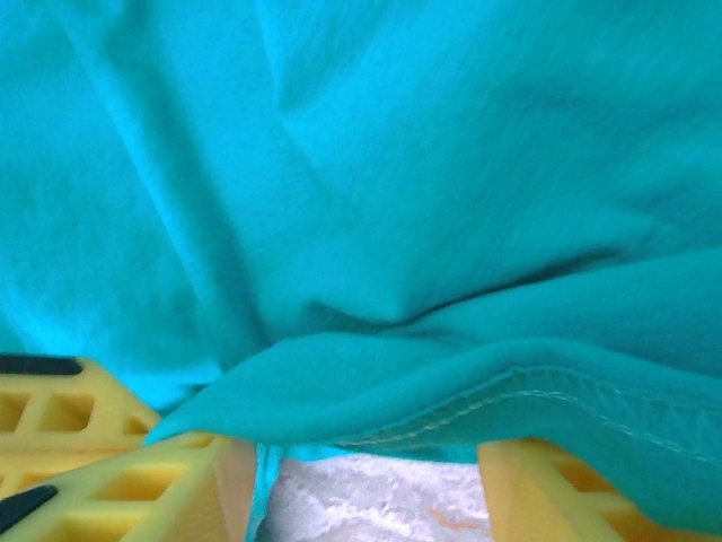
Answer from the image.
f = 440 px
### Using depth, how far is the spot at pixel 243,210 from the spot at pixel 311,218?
Around 2.3 cm.

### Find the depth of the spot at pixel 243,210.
Around 12.6 cm.

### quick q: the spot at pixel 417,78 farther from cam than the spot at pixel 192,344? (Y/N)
N.

